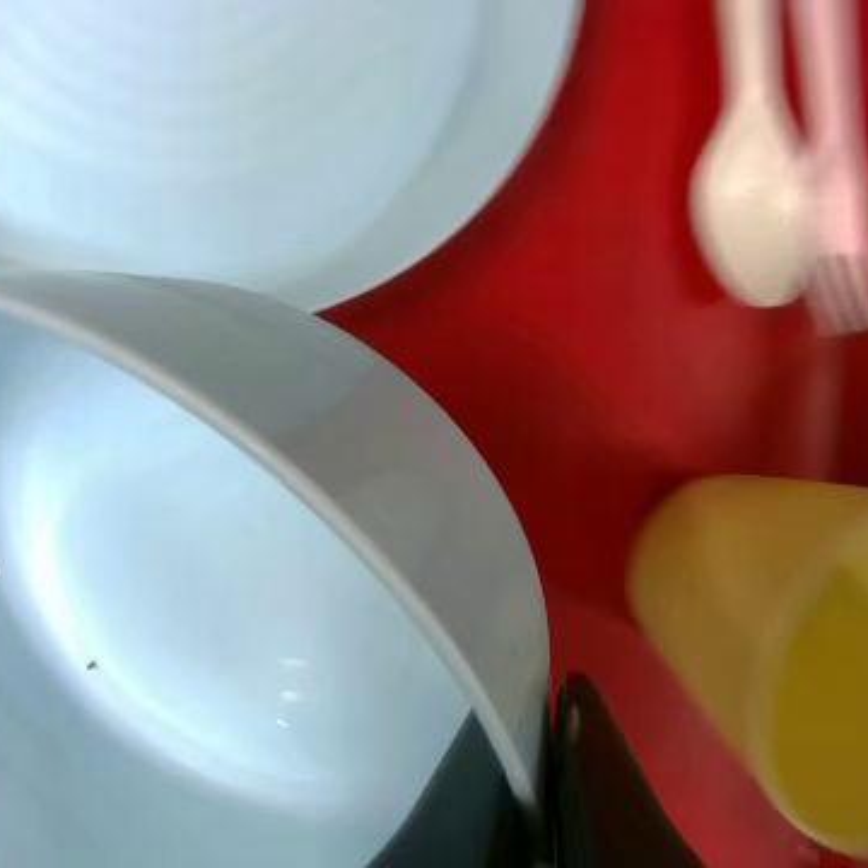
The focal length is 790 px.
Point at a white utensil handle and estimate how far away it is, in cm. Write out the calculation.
Location: (748, 73)
Endpoints: (720, 51), (778, 49)
Apparent size = √((778 − 720)² + (51 − 49)²) = 58 px
Physical size ≈ 1.6 cm
Depth = focal length × physical size / apparent size = 790 × 1.6 / 58 = 21.8 cm
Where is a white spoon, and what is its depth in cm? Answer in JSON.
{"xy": [753, 227], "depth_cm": 21.6}
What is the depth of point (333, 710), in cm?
13.0
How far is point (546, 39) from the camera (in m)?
0.19
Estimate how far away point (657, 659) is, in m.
0.24
